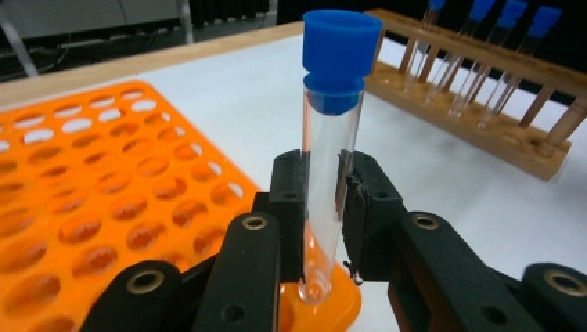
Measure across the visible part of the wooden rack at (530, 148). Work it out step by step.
Physical size ≈ 8.9 cm
Edges: (453, 133), (483, 44)
Size in pixels = √((483 − 453)² + (133 − 44)²) = 94 px
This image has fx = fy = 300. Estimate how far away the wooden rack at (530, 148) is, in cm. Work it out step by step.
Depth = focal length × physical size ÷ size in pixels = 300 × 8.9 ÷ 94 = 28.4 cm
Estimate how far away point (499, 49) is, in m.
0.283
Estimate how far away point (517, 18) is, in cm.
26.2
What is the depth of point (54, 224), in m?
0.143
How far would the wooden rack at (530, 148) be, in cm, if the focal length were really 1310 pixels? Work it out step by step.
Depth = focal length × physical size ÷ size in pixels = 1310 × 8.9 ÷ 94 = 124.0 cm
